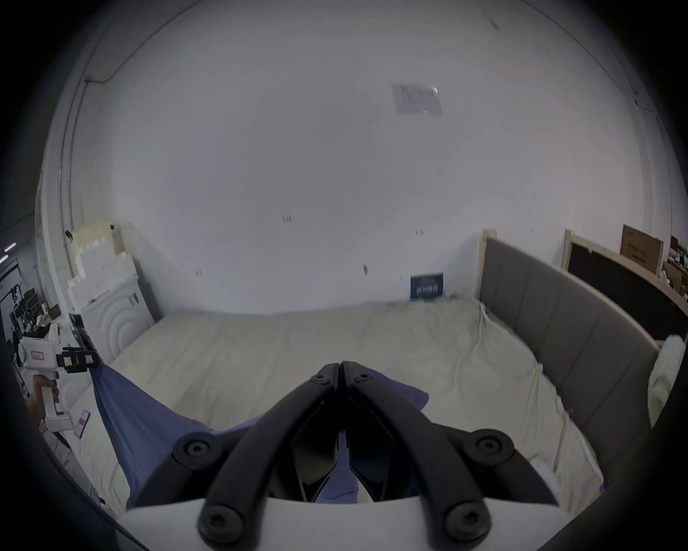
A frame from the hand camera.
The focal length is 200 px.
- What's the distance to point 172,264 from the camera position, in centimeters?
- It's roughly 103.0 cm from the lens.
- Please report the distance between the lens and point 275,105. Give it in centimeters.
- Close to 69.6 cm.
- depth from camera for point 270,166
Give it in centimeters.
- Its depth is about 81.7 cm.
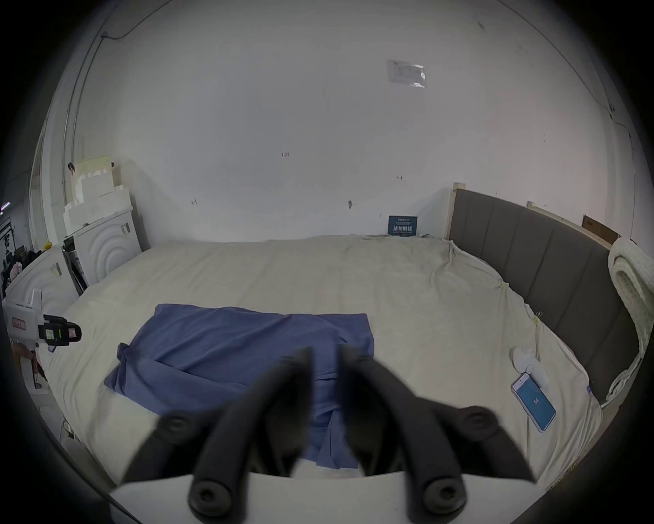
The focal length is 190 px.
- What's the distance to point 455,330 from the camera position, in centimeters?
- It's roughly 39.5 cm from the lens.
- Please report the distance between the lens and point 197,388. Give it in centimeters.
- Close to 27.5 cm.
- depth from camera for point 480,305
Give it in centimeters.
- Its depth is about 45.0 cm.
